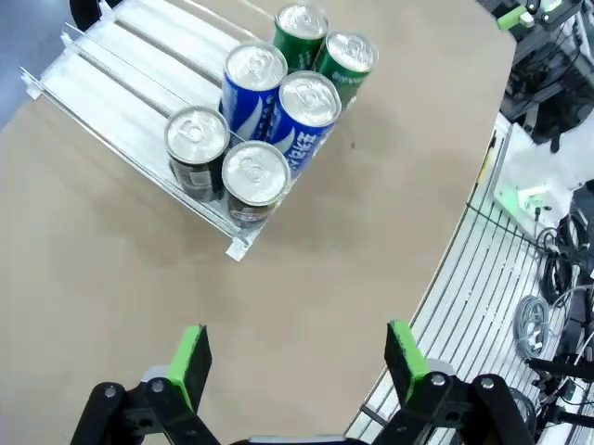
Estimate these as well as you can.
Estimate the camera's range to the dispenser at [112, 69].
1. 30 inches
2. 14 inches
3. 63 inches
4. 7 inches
2. 14 inches
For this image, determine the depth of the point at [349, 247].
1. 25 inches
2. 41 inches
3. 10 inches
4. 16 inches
4. 16 inches
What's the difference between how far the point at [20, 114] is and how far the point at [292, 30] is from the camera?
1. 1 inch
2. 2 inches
2. 2 inches
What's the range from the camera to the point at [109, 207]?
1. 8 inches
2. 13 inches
2. 13 inches
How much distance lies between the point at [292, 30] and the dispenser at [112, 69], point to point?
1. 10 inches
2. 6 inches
1. 10 inches
